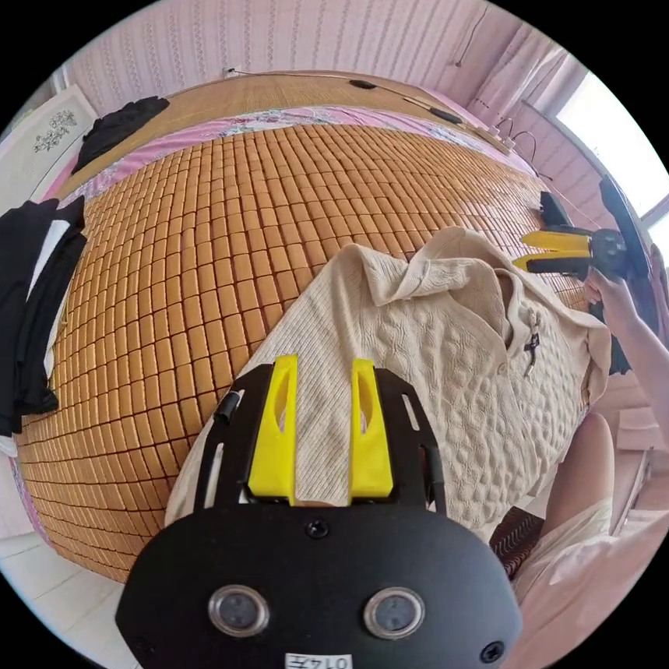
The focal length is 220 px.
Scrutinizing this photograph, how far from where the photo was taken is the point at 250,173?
1.009 feet

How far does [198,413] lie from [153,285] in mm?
178

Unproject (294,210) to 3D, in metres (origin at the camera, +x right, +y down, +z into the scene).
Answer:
(-0.056, -0.177, 0.285)

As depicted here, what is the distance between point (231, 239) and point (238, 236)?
1.0cm

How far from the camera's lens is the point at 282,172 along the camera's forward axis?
0.313 metres

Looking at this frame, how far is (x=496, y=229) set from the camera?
1.154 ft

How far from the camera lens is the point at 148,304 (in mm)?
213

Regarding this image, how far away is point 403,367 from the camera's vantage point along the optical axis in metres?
0.230

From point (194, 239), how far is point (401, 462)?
33.3 centimetres

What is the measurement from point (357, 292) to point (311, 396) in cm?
12.7

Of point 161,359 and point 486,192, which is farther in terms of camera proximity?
point 486,192

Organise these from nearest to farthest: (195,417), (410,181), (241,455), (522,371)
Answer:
(241,455), (195,417), (522,371), (410,181)

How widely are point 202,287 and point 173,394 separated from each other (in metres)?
0.127

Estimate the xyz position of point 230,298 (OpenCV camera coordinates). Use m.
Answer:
(-0.118, -0.043, 0.233)

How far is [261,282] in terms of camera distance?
0.802ft

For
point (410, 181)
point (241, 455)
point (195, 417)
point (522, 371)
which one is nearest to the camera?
point (241, 455)

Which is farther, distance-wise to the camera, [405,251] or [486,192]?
[486,192]

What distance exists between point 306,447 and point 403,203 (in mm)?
380

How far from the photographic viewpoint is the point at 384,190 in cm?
32.7

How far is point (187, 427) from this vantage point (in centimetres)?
18.4

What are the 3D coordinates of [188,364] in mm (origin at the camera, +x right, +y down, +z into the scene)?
(-158, 29, 205)

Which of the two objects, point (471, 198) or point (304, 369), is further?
point (471, 198)

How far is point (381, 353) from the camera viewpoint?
0.757ft
